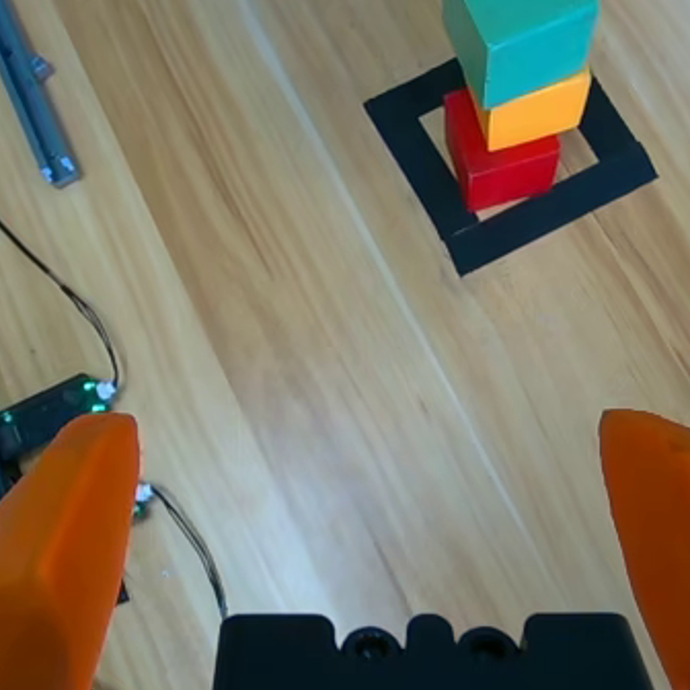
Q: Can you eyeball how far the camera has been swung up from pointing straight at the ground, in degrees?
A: 15
